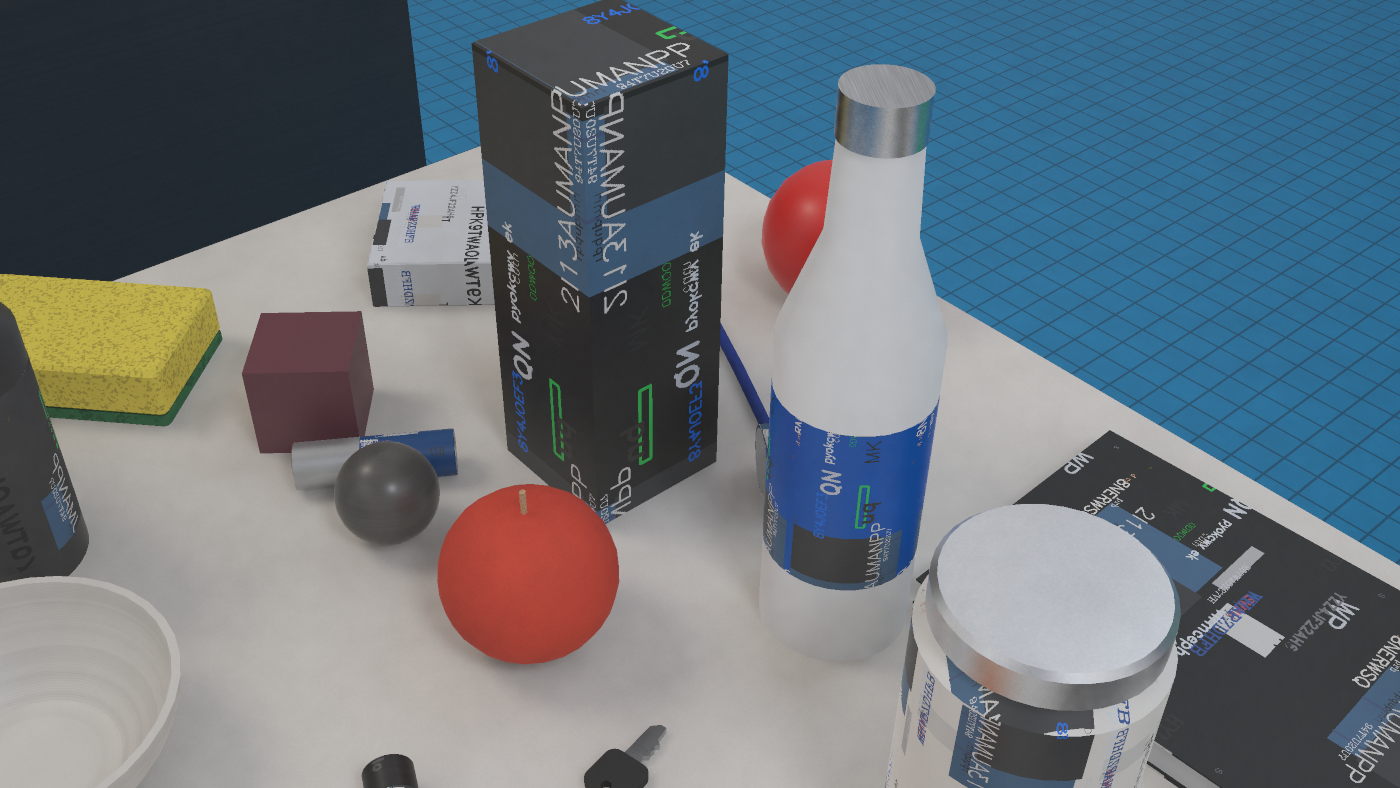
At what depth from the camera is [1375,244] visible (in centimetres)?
207.6

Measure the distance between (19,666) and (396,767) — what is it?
0.156 meters

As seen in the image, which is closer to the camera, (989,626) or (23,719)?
(989,626)

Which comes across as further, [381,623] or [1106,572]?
[381,623]

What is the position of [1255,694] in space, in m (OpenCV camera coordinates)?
(0.207, 0.112, 0.536)

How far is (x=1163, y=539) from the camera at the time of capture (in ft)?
1.969

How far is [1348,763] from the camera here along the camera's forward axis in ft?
1.679

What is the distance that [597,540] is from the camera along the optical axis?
1.770ft

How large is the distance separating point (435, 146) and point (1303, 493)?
135.8 centimetres

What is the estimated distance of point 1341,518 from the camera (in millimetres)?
1621

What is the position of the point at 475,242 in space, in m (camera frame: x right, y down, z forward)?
(-0.116, -0.079, 0.748)

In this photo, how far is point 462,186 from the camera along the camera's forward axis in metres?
0.792

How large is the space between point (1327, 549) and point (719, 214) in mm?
299

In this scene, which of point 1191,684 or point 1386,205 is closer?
point 1191,684

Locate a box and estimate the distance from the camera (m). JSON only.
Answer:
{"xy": [431, 245], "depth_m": 0.745}

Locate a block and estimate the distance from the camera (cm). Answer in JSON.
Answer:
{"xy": [308, 378], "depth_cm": 63.1}

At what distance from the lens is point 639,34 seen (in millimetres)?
542

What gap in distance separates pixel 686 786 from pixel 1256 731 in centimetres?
20.7

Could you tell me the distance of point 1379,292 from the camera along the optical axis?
1979 millimetres
